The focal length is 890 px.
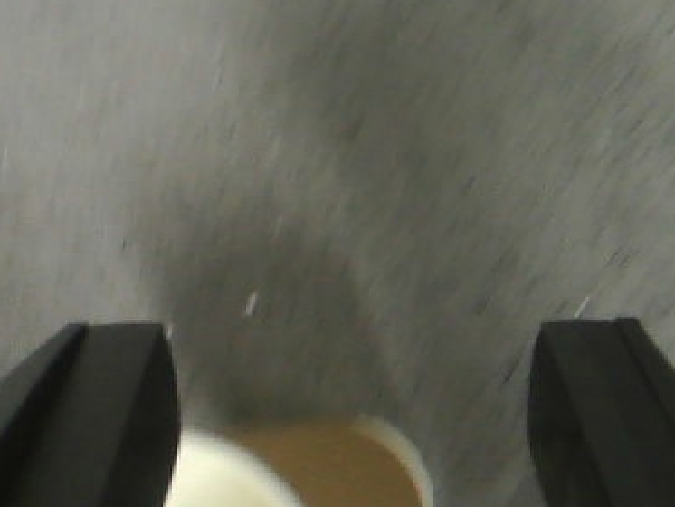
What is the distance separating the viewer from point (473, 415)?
338 mm

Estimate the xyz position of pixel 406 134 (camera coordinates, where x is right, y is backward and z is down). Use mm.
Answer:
(28, -356, -48)

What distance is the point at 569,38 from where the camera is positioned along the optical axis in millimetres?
333

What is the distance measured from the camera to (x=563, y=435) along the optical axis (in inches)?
3.84

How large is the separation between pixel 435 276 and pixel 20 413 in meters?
0.267

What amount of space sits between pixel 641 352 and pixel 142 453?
0.056 meters

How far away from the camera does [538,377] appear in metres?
0.109

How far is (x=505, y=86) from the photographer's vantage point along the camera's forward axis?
0.342 m

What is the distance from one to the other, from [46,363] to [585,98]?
0.271 m

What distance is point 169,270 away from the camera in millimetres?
395

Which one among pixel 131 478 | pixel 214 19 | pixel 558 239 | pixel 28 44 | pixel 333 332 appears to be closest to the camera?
pixel 131 478

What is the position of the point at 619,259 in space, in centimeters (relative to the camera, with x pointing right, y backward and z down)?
(10.2, -32.2, 0.2)

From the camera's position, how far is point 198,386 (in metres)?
0.383

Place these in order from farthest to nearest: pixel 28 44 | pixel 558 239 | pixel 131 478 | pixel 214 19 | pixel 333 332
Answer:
pixel 28 44, pixel 214 19, pixel 333 332, pixel 558 239, pixel 131 478

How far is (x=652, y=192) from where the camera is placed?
0.319 m

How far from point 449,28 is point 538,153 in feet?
0.209

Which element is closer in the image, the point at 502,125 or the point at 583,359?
the point at 583,359

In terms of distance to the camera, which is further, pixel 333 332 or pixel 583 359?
pixel 333 332

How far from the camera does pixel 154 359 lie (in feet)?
0.344

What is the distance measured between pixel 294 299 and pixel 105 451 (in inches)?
11.14

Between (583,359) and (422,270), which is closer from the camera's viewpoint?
(583,359)

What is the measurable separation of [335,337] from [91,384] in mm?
266

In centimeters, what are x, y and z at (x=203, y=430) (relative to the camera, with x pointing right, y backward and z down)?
(-5.5, -37.9, 7.2)
